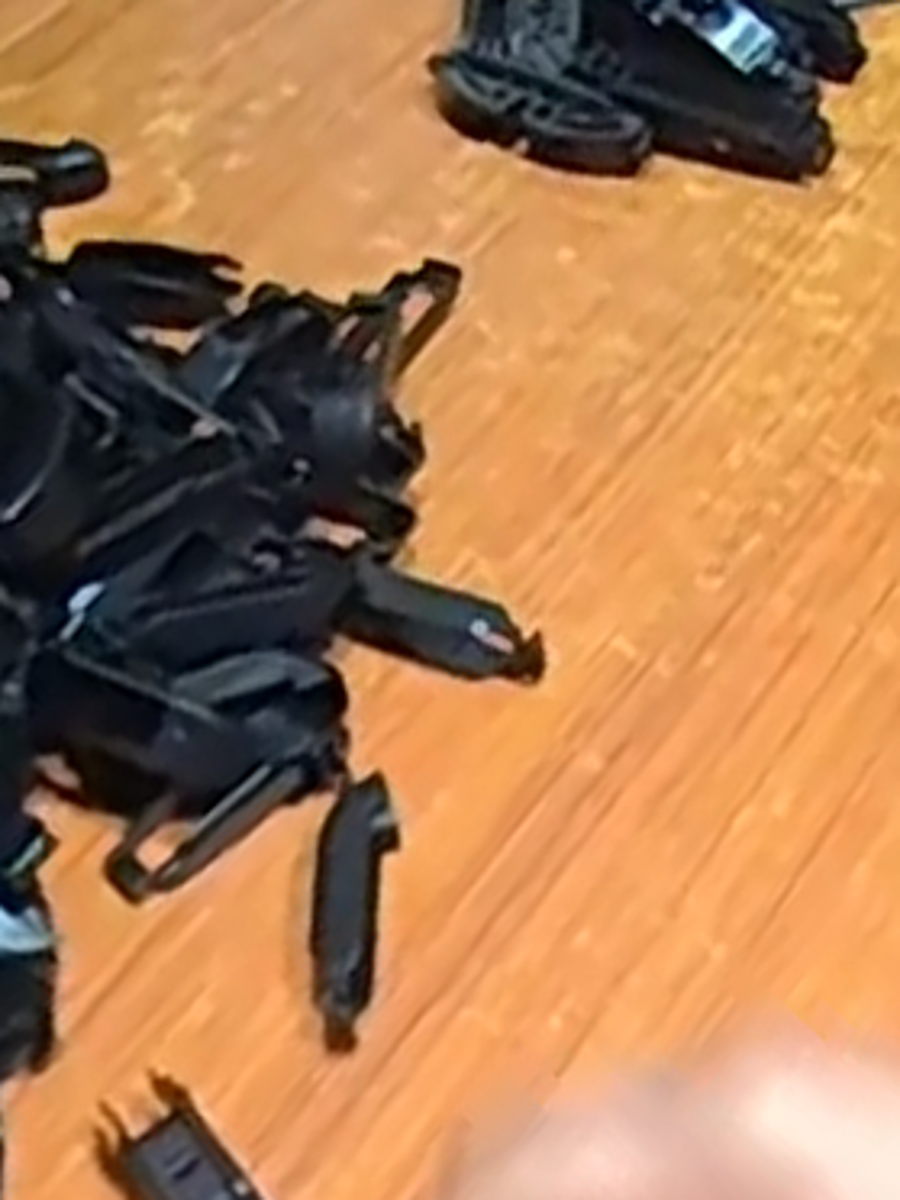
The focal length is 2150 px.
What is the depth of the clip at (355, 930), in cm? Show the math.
Endpoints: (373, 773), (330, 1050)
Real span ≈ 5.7 cm
Span in the image = √((373 − 330)² + (1050 − 773)²) = 280 px
Depth = focal length × real span ÷ span in the image = 2150 × 5.7 ÷ 280 = 43.8 cm
